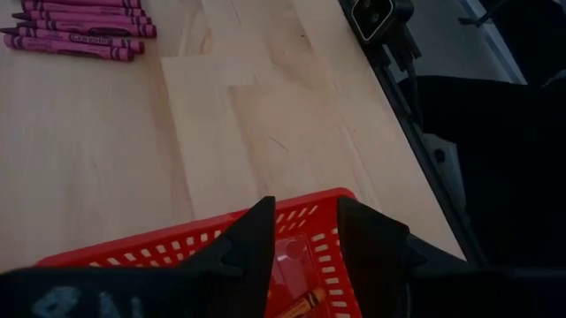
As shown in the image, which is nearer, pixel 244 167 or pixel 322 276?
pixel 322 276

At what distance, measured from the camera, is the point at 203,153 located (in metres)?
0.21

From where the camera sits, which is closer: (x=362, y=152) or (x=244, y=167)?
(x=244, y=167)

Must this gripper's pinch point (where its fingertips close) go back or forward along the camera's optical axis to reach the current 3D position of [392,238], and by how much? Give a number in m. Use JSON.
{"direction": "back", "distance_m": 0.039}

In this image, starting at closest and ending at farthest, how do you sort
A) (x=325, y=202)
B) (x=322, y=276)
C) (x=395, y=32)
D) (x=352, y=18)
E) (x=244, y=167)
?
(x=325, y=202) < (x=322, y=276) < (x=244, y=167) < (x=395, y=32) < (x=352, y=18)

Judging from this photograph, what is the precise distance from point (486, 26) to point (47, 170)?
259.0 centimetres

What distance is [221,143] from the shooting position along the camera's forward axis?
21.8 cm

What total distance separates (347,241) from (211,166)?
0.455 feet

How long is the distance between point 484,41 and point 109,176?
2411 mm

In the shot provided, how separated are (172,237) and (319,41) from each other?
23.6 centimetres

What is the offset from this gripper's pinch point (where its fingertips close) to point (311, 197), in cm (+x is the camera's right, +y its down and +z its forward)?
(0.5, 0.1, 5.2)

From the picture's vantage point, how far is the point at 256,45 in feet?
0.86

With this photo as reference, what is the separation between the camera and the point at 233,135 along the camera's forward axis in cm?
22.3

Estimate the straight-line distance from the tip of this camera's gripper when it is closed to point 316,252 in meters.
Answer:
0.10

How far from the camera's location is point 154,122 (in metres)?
0.21

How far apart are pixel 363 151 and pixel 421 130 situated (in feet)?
0.23

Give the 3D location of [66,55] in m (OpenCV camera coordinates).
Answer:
(-0.163, -0.080, 0.212)

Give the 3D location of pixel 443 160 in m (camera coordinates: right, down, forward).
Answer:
(0.149, -0.001, 0.267)

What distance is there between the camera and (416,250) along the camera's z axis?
0.07m

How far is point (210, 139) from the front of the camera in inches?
8.52

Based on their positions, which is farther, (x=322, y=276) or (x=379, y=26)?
(x=379, y=26)

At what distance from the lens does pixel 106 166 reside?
0.19m

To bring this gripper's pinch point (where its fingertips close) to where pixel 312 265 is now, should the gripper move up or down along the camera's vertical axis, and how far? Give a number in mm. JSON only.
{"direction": "down", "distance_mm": 53}

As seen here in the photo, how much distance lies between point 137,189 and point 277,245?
101mm

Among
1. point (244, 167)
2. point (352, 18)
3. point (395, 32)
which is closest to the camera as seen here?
point (244, 167)

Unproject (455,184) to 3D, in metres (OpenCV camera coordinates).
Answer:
(0.157, 0.021, 0.262)

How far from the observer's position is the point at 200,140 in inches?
8.42
